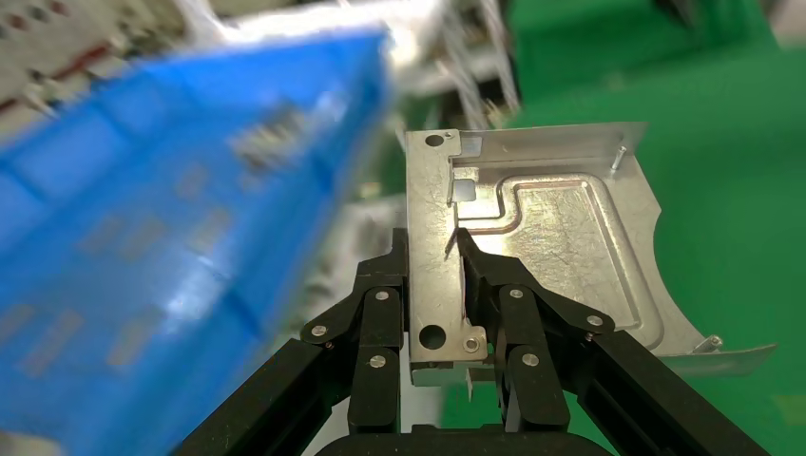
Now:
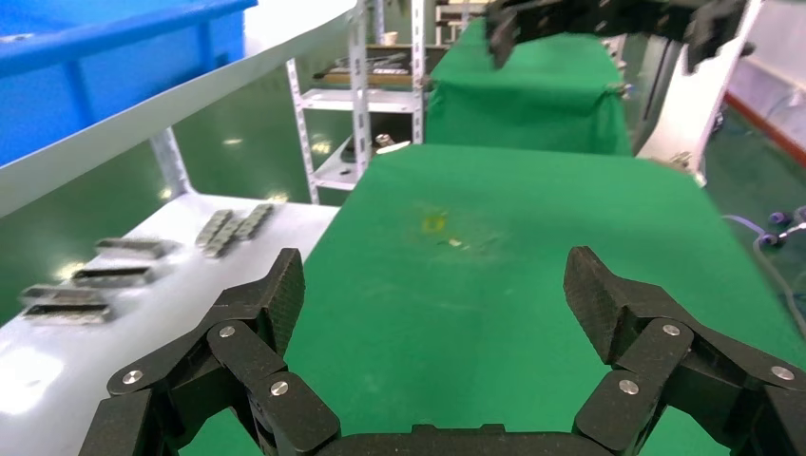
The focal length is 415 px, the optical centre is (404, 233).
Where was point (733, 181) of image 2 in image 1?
out of view
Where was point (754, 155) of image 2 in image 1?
out of view
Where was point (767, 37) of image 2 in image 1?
out of view
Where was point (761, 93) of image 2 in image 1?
out of view
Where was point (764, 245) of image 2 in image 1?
out of view
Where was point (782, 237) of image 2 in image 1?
out of view
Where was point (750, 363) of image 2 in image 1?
on the gripper
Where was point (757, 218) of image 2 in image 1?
out of view
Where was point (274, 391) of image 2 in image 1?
on the gripper
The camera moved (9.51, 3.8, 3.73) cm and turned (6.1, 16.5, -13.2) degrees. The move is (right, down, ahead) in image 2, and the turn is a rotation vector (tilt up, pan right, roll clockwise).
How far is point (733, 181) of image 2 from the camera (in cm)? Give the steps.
Same point in image 1: out of view, so can't triangulate
Depth by eye ≈ 259.4 cm
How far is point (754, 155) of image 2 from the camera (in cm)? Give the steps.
Same point in image 1: out of view, so can't triangulate
Depth by eye ≈ 288.9 cm
